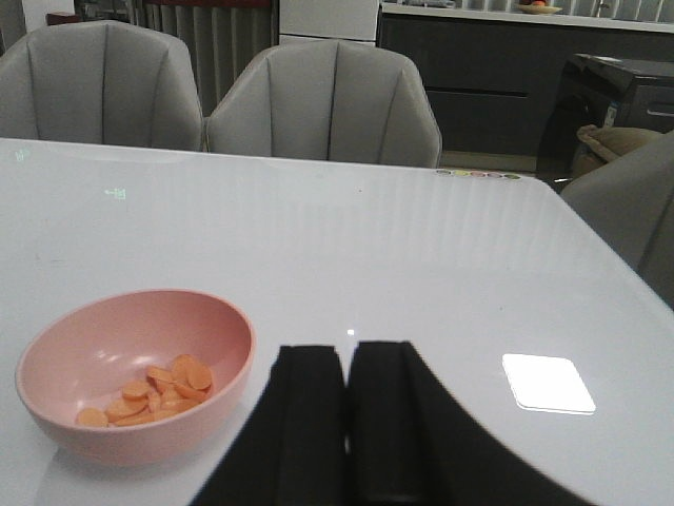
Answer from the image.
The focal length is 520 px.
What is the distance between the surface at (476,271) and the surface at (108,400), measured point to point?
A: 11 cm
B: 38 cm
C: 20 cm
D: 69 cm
B
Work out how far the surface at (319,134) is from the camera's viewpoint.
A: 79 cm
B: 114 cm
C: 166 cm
B
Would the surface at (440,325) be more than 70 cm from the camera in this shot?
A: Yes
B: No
B
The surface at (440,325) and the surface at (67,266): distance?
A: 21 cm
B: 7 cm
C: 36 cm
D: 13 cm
C
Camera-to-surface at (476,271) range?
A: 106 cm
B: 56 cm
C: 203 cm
B
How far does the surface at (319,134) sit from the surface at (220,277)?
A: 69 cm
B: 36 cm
A
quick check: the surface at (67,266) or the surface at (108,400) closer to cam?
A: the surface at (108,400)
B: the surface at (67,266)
A
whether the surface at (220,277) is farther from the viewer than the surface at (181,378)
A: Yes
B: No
A
